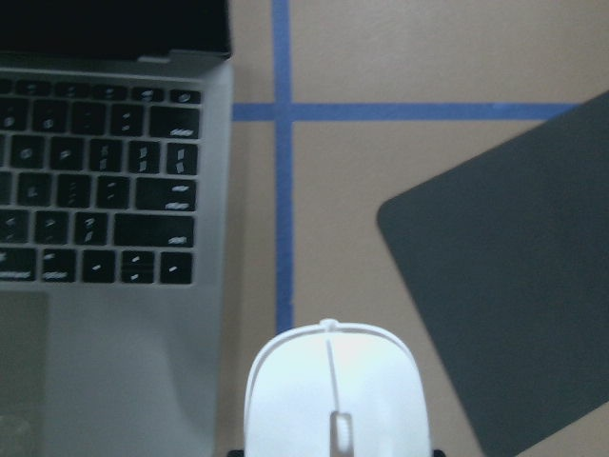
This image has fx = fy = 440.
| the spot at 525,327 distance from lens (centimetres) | 25.8 |
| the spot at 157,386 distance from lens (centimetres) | 23.0 |
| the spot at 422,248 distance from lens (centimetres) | 25.2 |
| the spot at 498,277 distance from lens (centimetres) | 25.6 |
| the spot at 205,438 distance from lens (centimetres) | 23.3 |
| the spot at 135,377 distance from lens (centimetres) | 22.9 |
